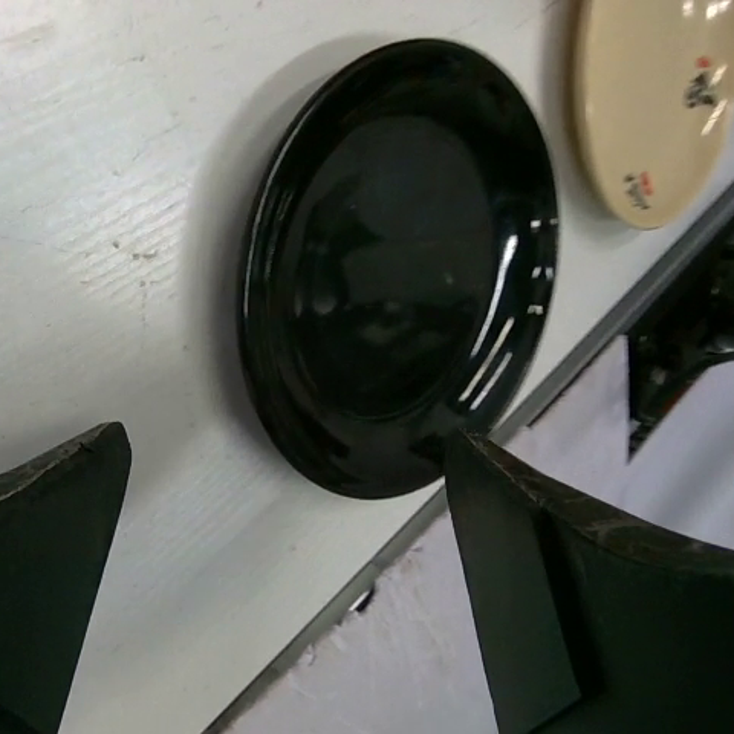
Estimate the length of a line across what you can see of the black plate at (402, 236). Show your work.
Physical size ~ 14.5 cm
Edges: (365, 498), (430, 41)
Size in the image = sqrt((430 - 365)**2 + (498 - 41)**2) = 462 px
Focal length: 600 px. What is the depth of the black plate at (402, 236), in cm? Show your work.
Depth = focal length * physical size / size in the image = 600 * 14.5 / 462 = 18.8 cm
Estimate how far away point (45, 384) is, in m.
0.149
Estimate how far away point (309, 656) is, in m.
0.236
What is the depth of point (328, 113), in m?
0.161
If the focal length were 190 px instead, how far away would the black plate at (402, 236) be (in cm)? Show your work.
Depth = focal length * physical size / size in the image = 190 * 14.5 / 462 = 6.0 cm
